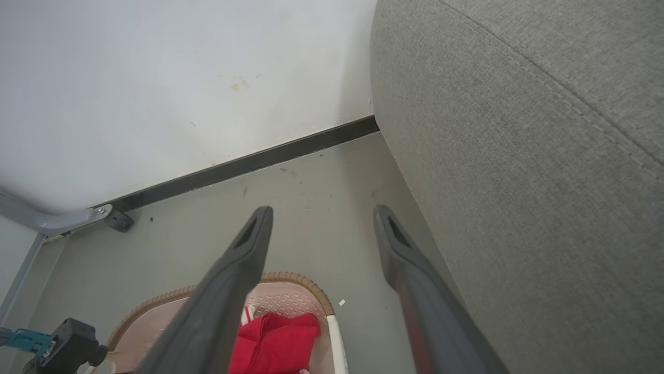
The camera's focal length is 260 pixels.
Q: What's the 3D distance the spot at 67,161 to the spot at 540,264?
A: 0.838 metres.
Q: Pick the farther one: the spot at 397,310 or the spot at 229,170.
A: The spot at 229,170.
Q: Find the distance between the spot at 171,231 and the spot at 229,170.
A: 0.205 metres.
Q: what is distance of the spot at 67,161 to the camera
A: 0.547 metres.
